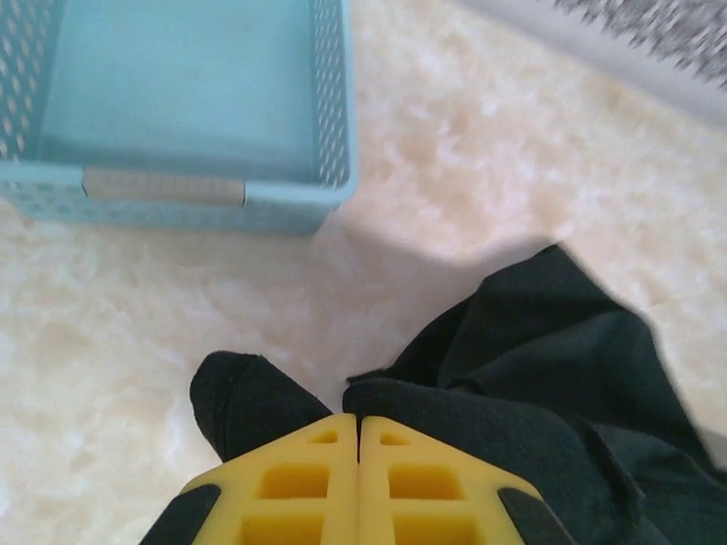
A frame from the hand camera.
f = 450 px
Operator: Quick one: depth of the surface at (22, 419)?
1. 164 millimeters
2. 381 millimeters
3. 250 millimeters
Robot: 3. 250 millimeters
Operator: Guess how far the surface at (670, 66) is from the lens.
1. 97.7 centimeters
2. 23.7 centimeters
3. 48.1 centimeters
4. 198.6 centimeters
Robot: 3. 48.1 centimeters
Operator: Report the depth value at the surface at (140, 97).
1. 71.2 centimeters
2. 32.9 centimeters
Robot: 2. 32.9 centimeters
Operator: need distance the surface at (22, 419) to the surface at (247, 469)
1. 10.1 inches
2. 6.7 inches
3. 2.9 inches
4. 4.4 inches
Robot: 1. 10.1 inches
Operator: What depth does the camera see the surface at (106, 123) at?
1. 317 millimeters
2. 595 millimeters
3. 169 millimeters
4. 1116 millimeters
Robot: 1. 317 millimeters
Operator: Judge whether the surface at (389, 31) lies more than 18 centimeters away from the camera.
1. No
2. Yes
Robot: 2. Yes
